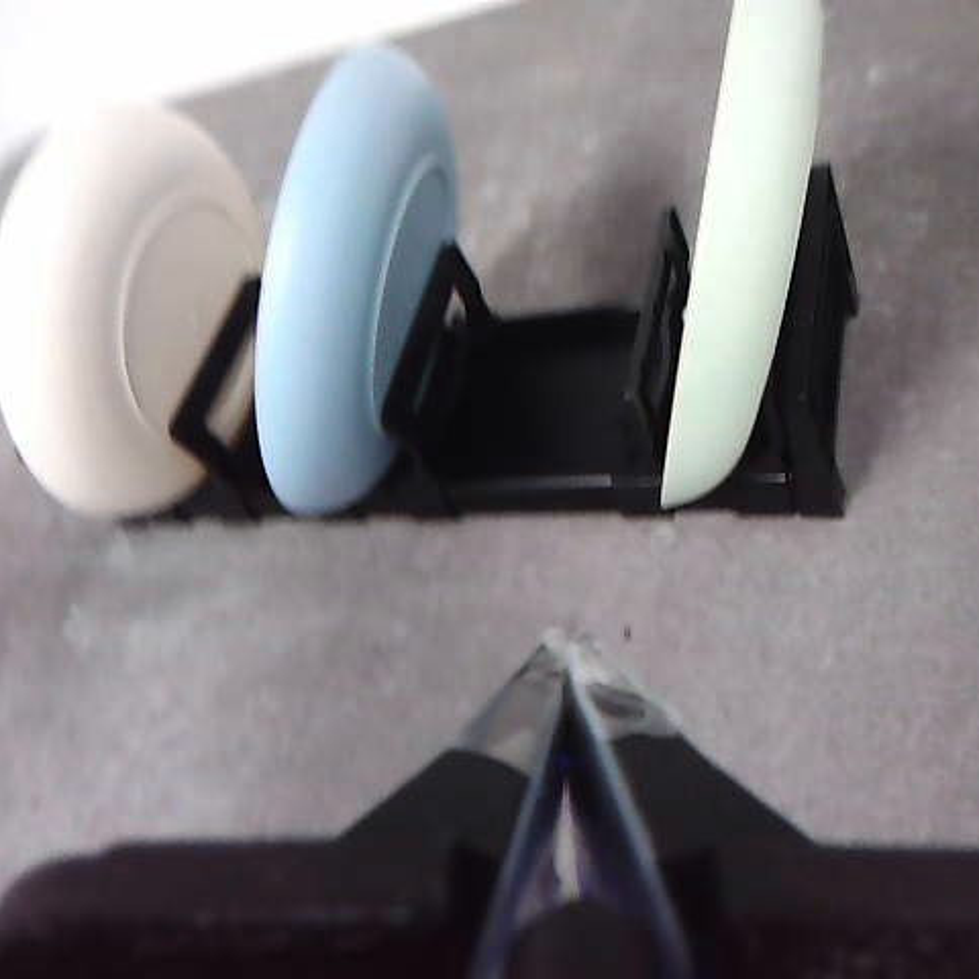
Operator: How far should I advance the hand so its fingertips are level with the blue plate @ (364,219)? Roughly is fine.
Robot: Looks like 21cm.
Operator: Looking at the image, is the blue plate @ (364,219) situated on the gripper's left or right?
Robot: I'm going with left.
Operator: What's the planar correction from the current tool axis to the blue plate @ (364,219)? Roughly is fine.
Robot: Shift 7cm to the left and 4cm up.
